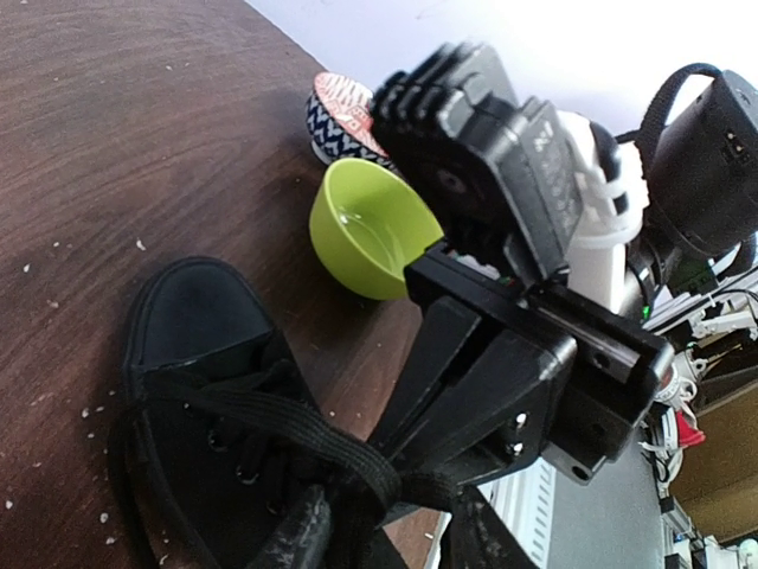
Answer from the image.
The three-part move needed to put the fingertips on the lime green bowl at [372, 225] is 1.7 cm left, 0.6 cm up and 25.4 cm forward.
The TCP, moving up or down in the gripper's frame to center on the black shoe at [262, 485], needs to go 3.3 cm down.
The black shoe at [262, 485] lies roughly 6.6 cm from the fingertips.
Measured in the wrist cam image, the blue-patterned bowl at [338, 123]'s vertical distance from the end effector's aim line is 9.0 cm up.
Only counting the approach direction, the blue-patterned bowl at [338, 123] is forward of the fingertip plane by 25.9 cm.
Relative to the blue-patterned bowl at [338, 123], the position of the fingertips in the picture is lower.
